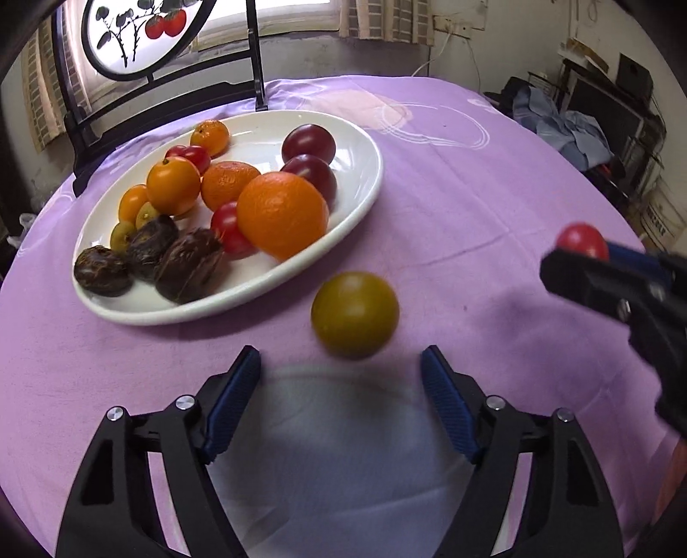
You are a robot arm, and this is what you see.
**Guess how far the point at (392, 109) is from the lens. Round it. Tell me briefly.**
Estimated at 12 in.

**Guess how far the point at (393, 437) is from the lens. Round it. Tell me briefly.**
Its depth is about 4 in.

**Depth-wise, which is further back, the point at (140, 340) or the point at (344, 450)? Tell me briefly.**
The point at (140, 340) is the more distant one.

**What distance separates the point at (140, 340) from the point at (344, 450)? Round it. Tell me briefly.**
Around 5 in, point to point.

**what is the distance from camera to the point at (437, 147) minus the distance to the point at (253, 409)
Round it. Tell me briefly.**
The point at (437, 147) is 5 in farther back.

